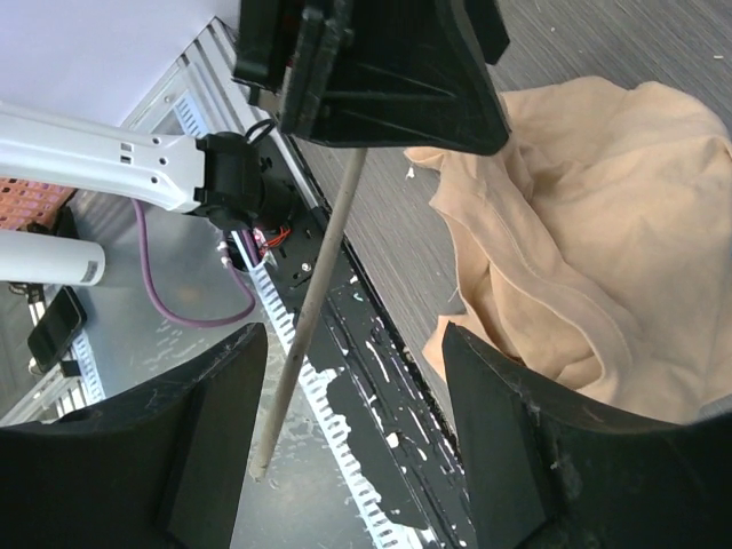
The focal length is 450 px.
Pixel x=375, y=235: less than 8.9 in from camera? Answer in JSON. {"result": false}
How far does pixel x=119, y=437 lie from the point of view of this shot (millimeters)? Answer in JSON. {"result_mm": 61}
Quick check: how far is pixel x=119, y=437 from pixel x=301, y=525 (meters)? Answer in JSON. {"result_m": 0.520}
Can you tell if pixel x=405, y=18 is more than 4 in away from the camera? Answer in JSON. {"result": true}
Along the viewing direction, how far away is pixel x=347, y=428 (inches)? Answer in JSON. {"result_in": 19.5}
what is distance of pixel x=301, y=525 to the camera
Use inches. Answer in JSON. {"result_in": 20.1}
